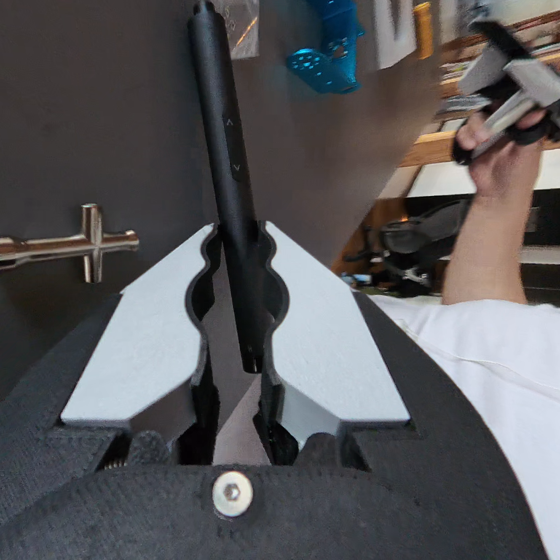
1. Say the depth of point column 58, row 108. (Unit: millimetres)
97
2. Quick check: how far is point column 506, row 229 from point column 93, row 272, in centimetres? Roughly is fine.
48
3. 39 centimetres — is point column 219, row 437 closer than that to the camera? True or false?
true
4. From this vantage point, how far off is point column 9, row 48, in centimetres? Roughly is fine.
8
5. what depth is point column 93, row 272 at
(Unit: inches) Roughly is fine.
4
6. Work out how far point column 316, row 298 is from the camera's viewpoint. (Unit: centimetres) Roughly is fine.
10
